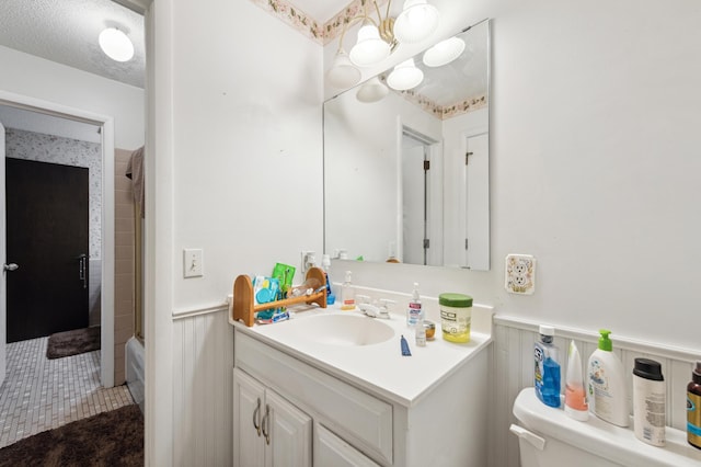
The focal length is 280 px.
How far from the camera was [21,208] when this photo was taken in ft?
9.41

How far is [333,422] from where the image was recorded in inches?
30.6

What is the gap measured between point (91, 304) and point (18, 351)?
727 mm

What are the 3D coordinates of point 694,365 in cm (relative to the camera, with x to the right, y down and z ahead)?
(81, 31, 67)

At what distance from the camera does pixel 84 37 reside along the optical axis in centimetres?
171

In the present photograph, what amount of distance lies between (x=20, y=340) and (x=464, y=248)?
429 cm

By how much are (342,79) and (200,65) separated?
0.59 meters

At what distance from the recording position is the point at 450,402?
784 mm

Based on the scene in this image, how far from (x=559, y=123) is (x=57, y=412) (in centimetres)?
298

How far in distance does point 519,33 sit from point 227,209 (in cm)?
125

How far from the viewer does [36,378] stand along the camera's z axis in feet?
6.90

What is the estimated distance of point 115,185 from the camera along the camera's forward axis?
213 cm

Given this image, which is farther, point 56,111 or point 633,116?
point 56,111

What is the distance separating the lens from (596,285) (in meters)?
0.80

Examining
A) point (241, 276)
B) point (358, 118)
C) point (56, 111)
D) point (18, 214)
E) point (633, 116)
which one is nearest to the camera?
point (633, 116)

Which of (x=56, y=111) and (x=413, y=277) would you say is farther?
(x=56, y=111)

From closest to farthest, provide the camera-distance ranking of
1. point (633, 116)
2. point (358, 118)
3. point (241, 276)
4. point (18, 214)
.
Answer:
point (633, 116) → point (241, 276) → point (358, 118) → point (18, 214)

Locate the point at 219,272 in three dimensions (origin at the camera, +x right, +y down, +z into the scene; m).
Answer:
(-0.55, 0.16, 1.18)

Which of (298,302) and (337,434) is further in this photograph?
(298,302)

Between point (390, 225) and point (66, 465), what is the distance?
1.94 metres

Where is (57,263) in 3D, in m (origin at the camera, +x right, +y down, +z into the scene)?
(-3.17, 0.33, 3.06)

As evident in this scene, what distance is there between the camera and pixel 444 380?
72 cm

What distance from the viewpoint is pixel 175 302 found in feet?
3.51
